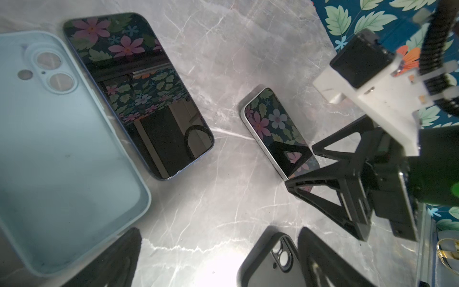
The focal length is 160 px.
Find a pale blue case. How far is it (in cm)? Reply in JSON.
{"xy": [62, 153], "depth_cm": 11.8}
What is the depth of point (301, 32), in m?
0.334
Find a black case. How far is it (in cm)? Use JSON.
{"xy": [270, 263], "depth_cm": 18.0}
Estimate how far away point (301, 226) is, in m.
0.215
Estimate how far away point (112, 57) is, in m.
0.141
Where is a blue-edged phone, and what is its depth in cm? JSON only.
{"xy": [139, 94], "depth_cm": 14.6}
